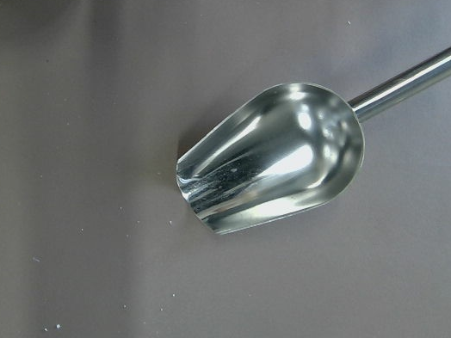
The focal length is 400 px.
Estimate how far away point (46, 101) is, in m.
0.330
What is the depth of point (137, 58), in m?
0.329
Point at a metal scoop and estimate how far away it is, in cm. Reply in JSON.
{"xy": [272, 157], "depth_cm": 30.9}
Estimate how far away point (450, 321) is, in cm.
33.9
